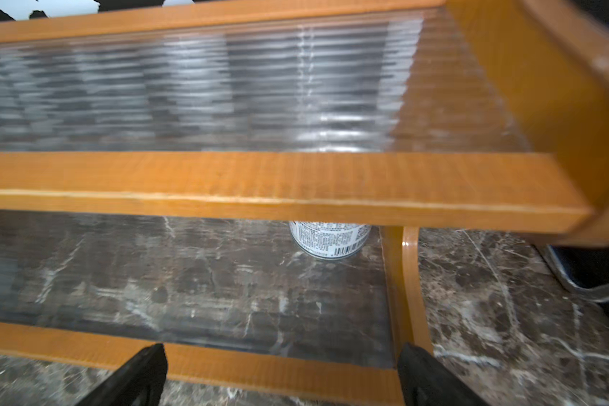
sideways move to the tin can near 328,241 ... right by 3.6cm
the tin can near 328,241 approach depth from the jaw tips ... 9.3cm
